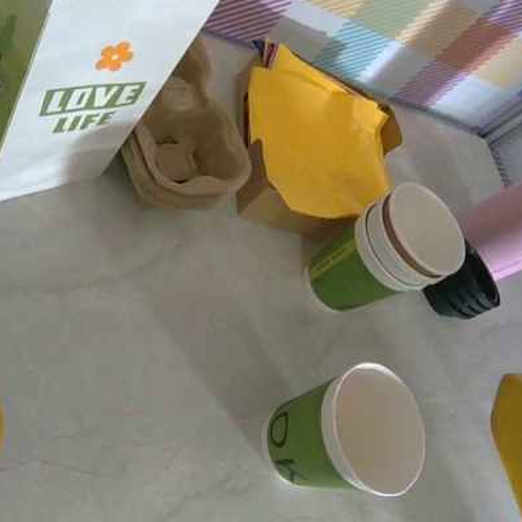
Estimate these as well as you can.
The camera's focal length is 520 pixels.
1. Imagine wiping the image blank with a sideways stroke beginning at the right border. Does the cup vanish ahead of the centre point?
Yes
2. If a perception system reported the cup's side relative to the gripper in the camera view without error, which side would it report, right or left?
Right
